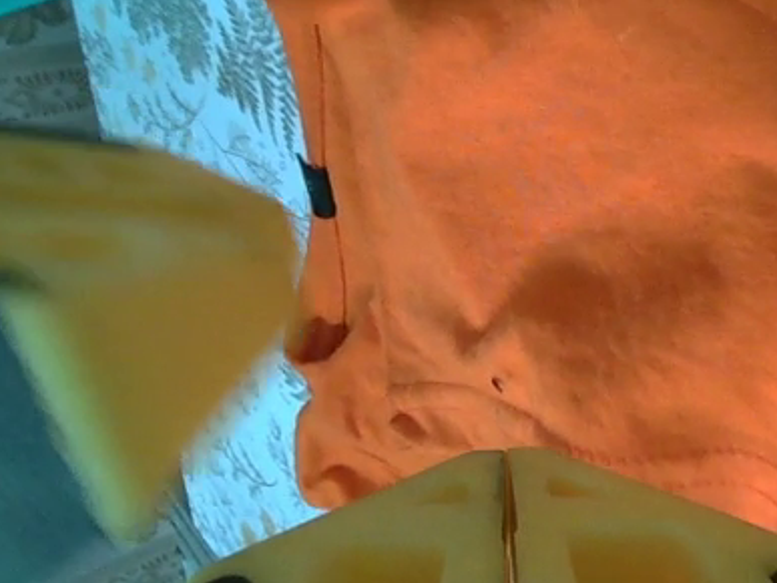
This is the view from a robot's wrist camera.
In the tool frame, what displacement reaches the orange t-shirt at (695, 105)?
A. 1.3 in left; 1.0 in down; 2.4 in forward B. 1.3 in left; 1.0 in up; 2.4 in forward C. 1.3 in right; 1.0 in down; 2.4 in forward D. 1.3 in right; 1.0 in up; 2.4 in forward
D.
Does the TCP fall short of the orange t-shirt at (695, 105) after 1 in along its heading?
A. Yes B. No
A.
